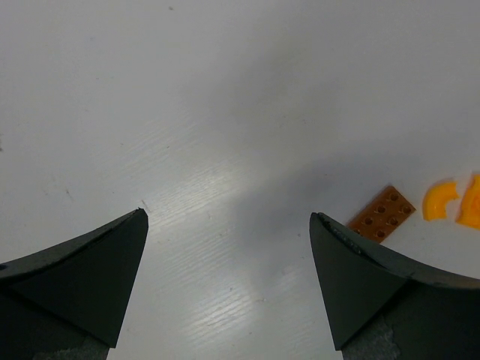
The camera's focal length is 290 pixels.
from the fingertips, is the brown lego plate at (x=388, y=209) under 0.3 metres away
Yes.

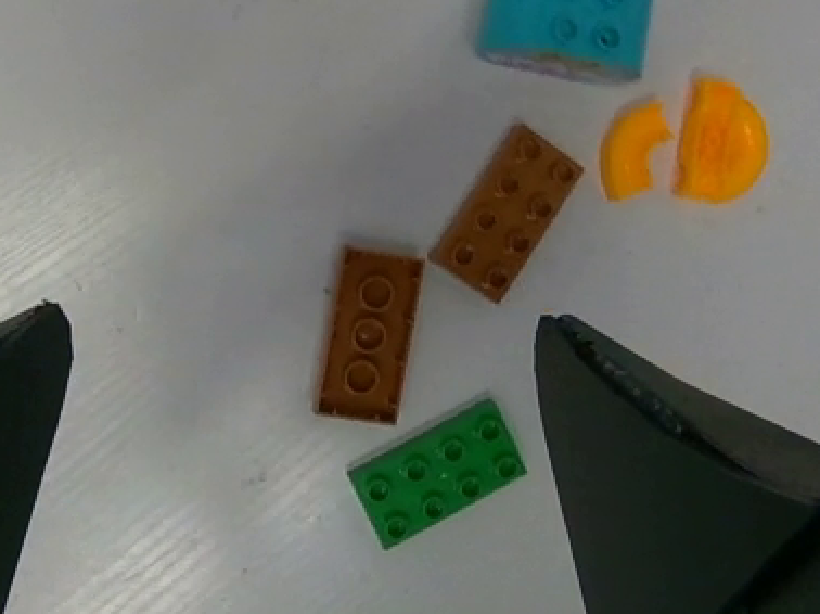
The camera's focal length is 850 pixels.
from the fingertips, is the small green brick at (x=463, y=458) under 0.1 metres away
No.

